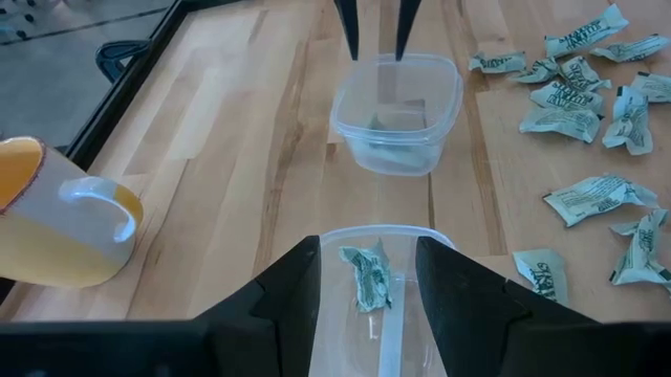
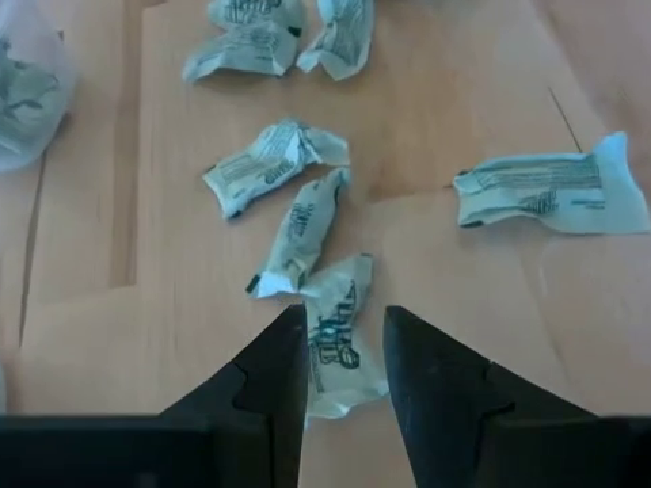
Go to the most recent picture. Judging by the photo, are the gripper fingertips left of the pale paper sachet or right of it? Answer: left
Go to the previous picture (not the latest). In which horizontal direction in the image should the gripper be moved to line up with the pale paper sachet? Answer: right
